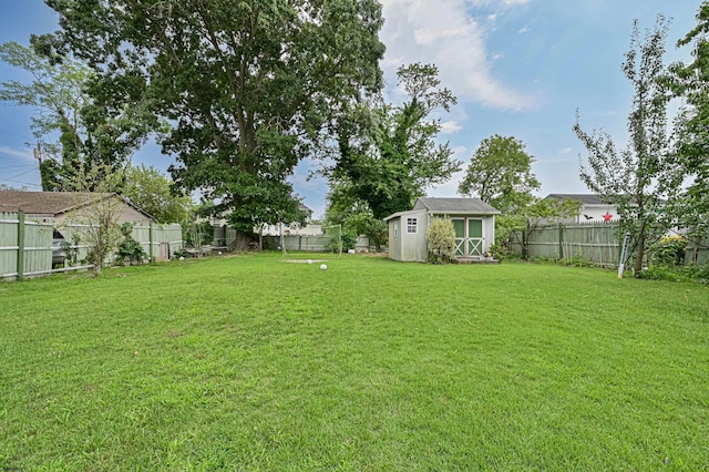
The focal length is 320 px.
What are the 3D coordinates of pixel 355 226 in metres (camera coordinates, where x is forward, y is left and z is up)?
(19.31, -0.03, 0.57)

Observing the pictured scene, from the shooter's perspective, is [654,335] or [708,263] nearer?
[654,335]

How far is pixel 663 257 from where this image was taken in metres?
9.14

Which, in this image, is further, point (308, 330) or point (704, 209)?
point (704, 209)

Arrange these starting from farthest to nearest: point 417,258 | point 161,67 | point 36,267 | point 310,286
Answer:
point 161,67 → point 417,258 → point 36,267 → point 310,286

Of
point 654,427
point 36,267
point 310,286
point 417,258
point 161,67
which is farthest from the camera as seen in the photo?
point 161,67

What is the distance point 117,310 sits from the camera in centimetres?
482

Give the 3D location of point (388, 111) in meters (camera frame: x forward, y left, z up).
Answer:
(21.11, -2.23, 8.22)

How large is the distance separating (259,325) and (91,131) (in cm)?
1775

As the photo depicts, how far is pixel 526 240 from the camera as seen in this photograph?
15328 millimetres

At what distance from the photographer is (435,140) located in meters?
22.5

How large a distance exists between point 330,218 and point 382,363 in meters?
19.6

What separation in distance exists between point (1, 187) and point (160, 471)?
33397 mm

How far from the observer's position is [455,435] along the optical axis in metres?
2.07

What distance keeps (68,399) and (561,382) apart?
4003mm

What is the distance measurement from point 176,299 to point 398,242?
967cm

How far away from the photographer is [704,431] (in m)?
2.13

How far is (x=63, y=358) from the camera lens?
319 cm

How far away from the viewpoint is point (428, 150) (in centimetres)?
2255

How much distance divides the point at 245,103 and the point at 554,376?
18.3 meters

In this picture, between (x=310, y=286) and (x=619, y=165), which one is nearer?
(x=310, y=286)

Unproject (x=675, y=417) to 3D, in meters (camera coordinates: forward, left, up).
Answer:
(2.29, -2.30, -1.30)

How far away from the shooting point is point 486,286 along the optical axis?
6941mm
